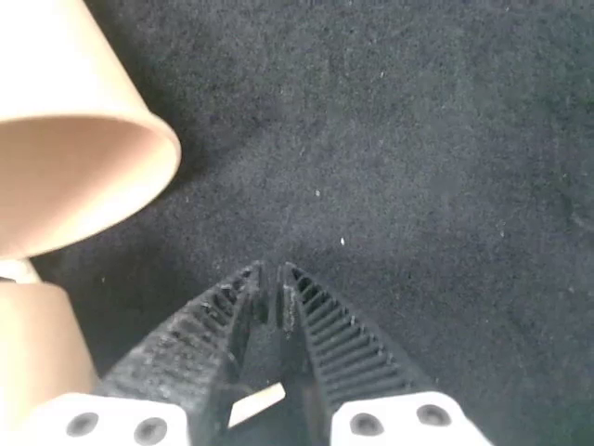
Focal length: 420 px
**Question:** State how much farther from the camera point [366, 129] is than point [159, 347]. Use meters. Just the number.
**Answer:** 0.065

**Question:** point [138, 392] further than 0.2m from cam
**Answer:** No.

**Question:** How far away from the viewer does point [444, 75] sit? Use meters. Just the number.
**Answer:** 0.160

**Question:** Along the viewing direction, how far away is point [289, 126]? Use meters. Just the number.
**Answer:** 0.161

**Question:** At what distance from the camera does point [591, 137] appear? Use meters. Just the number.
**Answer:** 0.159

